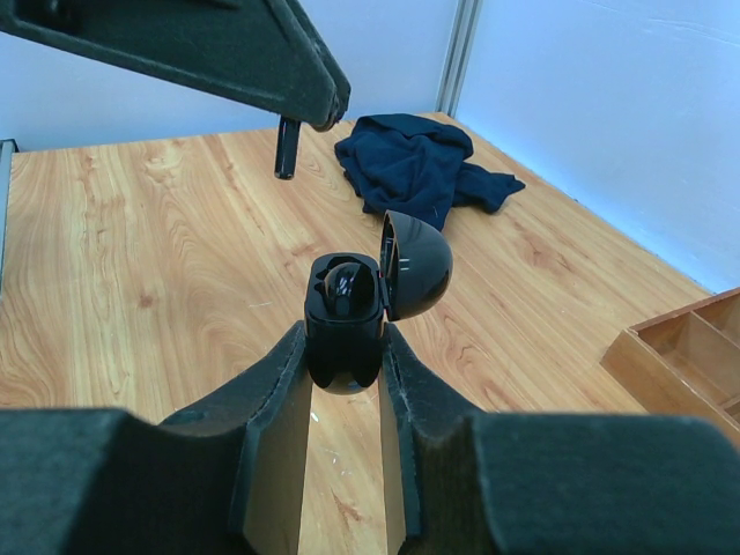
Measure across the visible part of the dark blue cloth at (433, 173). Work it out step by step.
Actual size ≈ 25.7 cm
Edges: (335, 151), (511, 192)
Size in the image = √((511 - 335)² + (192 - 151)²) = 181 px
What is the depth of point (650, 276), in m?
0.543
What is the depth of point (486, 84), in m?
0.809
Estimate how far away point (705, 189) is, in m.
0.540
